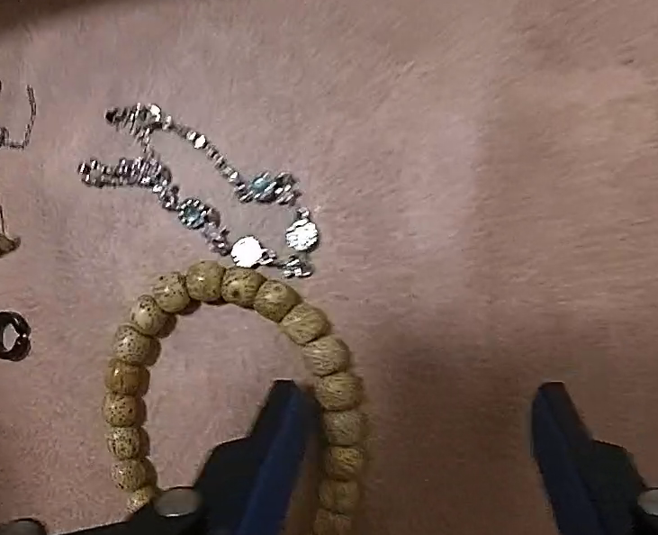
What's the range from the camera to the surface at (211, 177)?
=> 0.139 meters
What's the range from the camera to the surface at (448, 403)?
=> 0.132 meters
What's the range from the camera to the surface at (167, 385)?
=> 0.137 meters
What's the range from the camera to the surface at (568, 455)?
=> 0.088 meters
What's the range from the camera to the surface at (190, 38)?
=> 0.142 meters
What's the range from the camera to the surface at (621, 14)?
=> 0.135 meters
